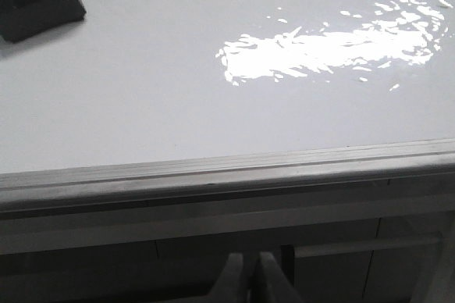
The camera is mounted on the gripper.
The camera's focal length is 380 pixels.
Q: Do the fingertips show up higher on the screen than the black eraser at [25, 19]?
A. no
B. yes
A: A. no
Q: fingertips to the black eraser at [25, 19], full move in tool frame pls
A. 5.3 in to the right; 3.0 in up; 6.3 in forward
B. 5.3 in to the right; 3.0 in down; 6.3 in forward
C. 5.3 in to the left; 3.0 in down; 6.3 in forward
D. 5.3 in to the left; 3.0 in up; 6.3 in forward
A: D. 5.3 in to the left; 3.0 in up; 6.3 in forward
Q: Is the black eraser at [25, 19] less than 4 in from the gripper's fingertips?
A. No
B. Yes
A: A. No
